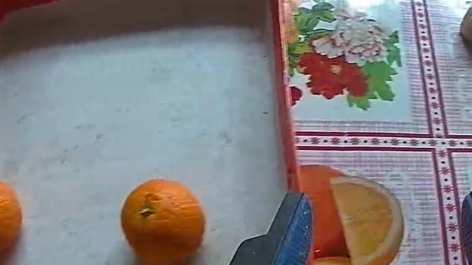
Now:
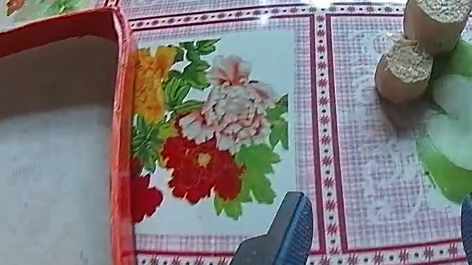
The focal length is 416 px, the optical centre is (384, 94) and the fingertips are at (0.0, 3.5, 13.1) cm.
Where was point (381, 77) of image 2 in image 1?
[467, 23]
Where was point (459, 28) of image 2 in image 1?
out of view
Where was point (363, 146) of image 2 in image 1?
[455, 69]
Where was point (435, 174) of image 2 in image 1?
out of view
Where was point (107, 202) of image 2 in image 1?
[252, 97]
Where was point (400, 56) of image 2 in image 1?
out of view
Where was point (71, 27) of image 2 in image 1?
out of view
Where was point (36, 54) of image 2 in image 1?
out of view
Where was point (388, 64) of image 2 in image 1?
out of view
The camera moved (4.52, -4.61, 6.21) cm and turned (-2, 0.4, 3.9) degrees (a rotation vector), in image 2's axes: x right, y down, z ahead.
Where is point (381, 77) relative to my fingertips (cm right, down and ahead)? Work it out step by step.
Same point in image 1: (467, 23)
Lens distortion: small
Corrected for the turn = (467, 23) rotated by (2, -0.4, -3.9) degrees = (459, 3)
Parallax in x = 459 - 381 = 78 px
Pixels from centre = 459 - 384 = 75 px
Depth = (focal length * move right - pixels from centre * move ahead) / parallax = (416 * 4.52 - 75 * 6.21) / 78 = (1880.32 - 465.75) / 78 = 1414.57 / 78 = 18.1 cm
Right of the camera = (x - centre x) * depth / focal length = (381 - 384) * 18.1 / 416 = -0.1 cm
Down from the camera = (y - centre y) * depth / focal length = (77 - 94) * 18.1 / 416 = -0.7 cm
From the fingertips = (right, down, depth) - fingertips = (-0.1, -0.7, 18.1) - (0.0, 3.5, 13.1) = (-0.1, -4.2, 5.0) cm
Between the fingers? no
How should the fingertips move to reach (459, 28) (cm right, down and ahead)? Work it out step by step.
Same point in image 1: out of view, so can't triangulate
Estimated depth ≈ 18.2 cm
Right of the camera = (x - centre x) * depth / focal length = (459 - 384) * 18.2 / 416 = 3.3 cm
Down from the camera = (y - centre y) * depth / focal length = (28 - 94) * 18.2 / 416 = -2.9 cm
From the fingertips = (right, down, depth) - fingertips = (3.3, -2.9, 18.2) - (0.0, 3.5, 13.1) = (3.3, -6.4, 5.1) cm
Between the fingers? no
